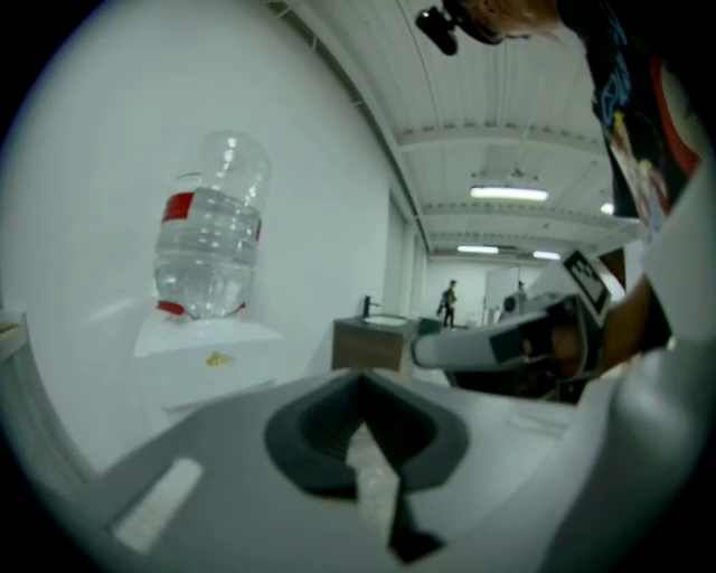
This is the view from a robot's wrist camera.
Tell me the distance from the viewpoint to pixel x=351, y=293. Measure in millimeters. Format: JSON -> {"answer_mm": 1340}
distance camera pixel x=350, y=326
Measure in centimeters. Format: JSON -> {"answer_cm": 107.9}
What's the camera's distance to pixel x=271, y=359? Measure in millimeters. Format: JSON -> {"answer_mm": 341}
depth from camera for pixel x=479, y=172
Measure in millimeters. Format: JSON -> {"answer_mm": 2078}
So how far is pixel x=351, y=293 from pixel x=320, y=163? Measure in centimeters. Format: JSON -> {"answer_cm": 94.5}
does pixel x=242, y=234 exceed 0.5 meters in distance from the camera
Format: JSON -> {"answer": false}
